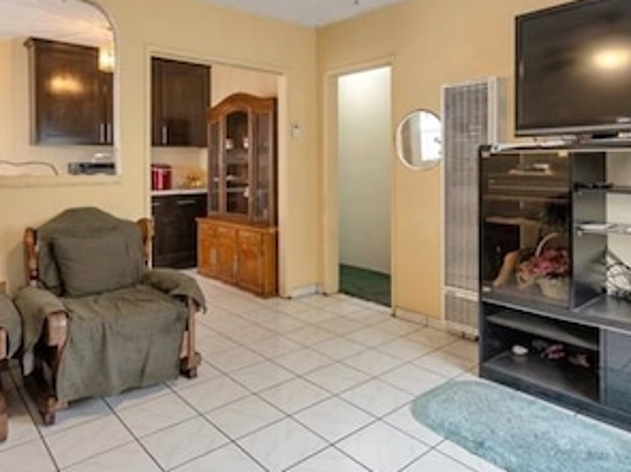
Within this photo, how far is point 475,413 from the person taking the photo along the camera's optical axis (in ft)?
8.47

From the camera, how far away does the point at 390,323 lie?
3.97m

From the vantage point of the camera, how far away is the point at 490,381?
291 cm

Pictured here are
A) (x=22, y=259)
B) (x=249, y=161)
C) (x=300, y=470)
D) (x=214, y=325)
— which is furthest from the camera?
(x=249, y=161)

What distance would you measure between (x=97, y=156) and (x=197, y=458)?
216 centimetres

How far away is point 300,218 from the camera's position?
180 inches

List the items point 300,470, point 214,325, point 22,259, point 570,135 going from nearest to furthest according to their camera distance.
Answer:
point 300,470, point 570,135, point 22,259, point 214,325

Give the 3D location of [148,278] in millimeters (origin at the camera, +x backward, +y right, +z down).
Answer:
(-3184, -1071, 239)

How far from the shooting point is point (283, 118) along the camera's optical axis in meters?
4.38

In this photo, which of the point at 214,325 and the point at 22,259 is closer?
the point at 22,259

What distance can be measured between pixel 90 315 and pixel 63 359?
250 millimetres

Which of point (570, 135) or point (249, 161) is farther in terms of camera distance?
point (249, 161)

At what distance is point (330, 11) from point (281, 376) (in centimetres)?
299

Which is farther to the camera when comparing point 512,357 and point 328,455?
point 512,357

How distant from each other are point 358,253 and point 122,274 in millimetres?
3341

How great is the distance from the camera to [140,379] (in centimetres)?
280

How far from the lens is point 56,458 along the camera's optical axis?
231 cm

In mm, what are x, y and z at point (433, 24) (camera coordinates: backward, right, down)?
(-3472, 929, -1679)

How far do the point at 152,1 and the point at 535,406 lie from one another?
145 inches

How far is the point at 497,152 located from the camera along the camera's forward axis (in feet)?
8.98

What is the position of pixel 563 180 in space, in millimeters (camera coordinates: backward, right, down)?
(-2453, 1326, -315)

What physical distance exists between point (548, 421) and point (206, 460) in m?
1.66

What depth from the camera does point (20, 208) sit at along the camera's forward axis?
3095 mm
